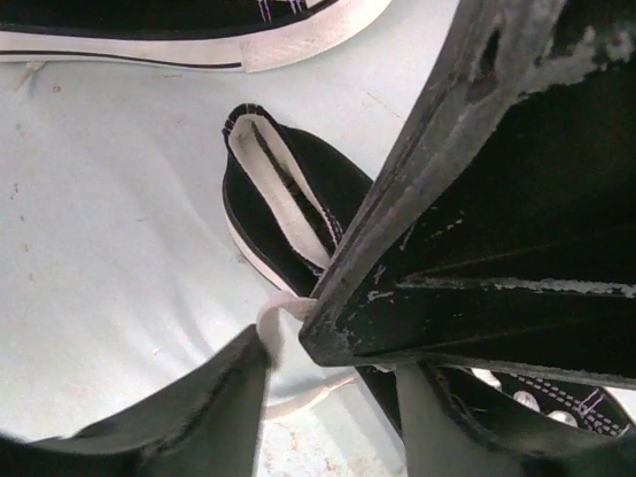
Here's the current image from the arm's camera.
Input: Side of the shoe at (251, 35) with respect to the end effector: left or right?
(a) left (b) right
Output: a
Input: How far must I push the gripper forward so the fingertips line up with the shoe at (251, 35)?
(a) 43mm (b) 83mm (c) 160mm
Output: c
